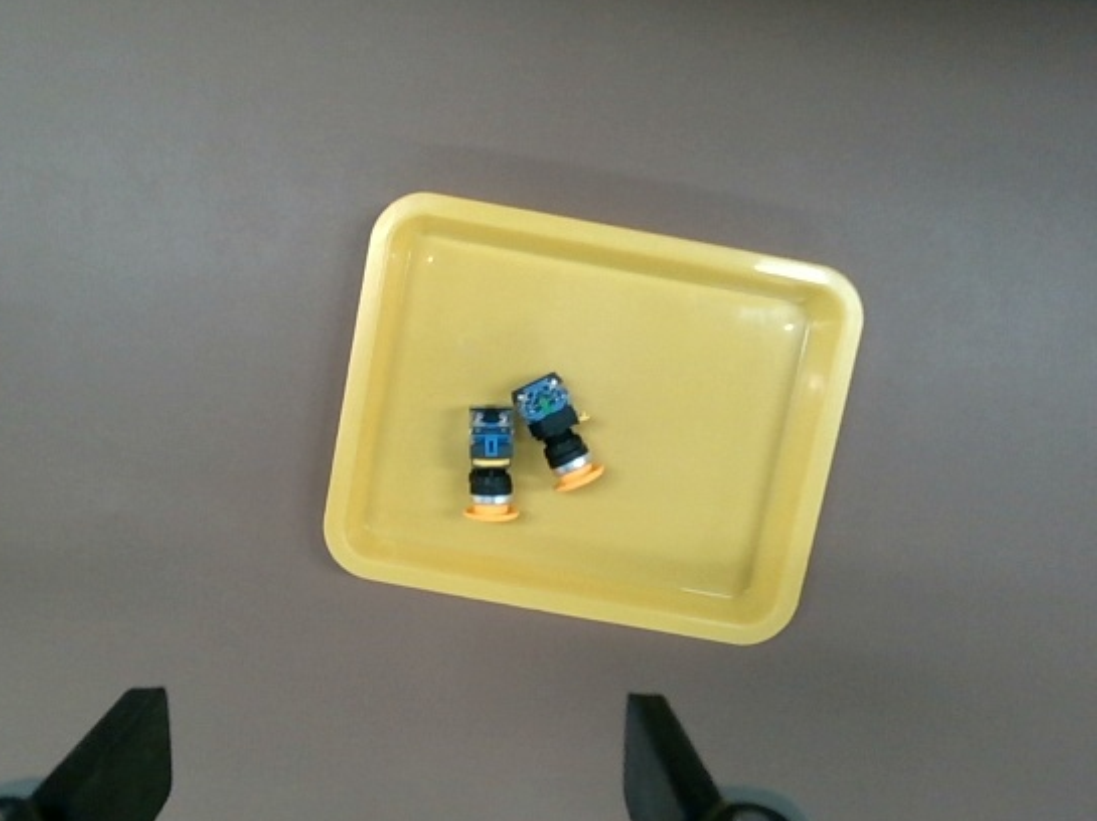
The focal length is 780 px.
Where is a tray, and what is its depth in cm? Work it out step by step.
Location: (695, 329)
Opposite edges: (346, 377), (829, 463)
Span in the image = √((829 - 346)² + (463 - 377)²) = 491 px
Real span ≈ 33.4 cm
Depth = focal length · real span / span in the image = 780 · 33.4 / 491 = 53.1 cm
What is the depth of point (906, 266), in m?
0.539
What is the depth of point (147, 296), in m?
0.550
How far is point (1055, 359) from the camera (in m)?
0.543
